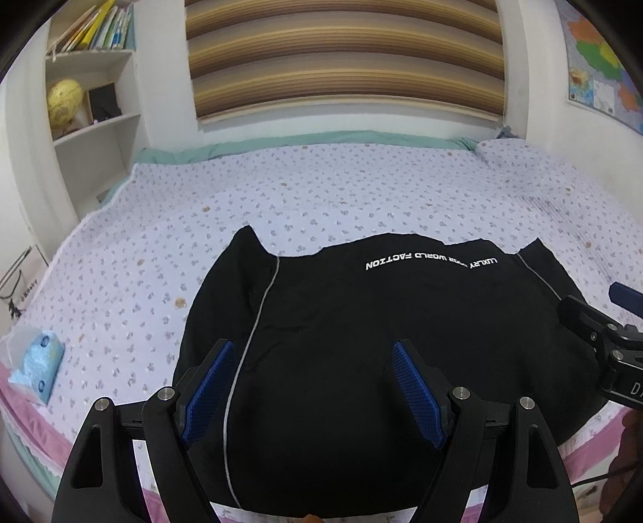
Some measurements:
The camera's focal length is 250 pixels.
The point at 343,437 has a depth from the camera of 5.7 inches.
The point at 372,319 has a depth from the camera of 9.3 inches.
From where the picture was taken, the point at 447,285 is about 9.9 inches away.
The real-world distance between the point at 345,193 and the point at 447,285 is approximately 18.6 inches.
